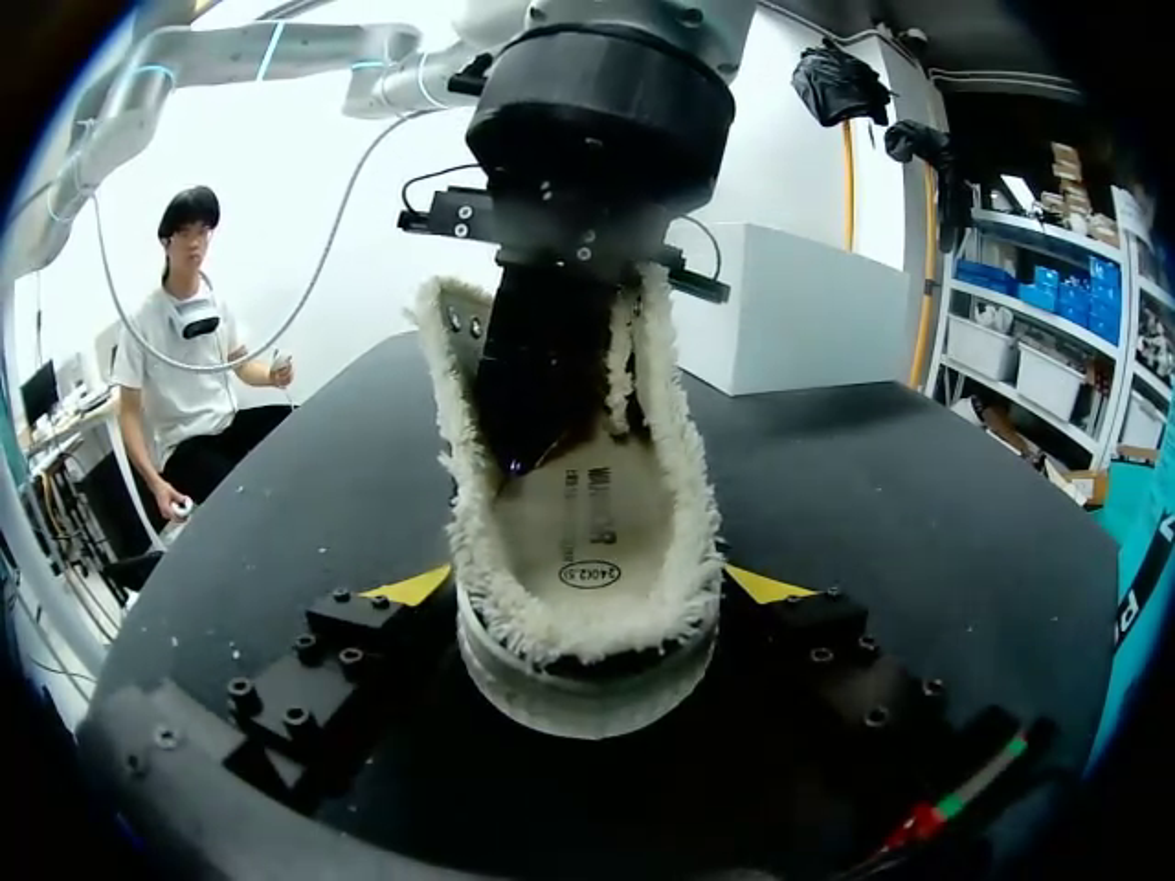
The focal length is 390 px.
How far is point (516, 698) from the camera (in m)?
0.07
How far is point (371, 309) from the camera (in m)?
1.17
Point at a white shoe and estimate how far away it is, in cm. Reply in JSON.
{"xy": [584, 558], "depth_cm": 11.0}
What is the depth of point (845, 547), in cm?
13.6
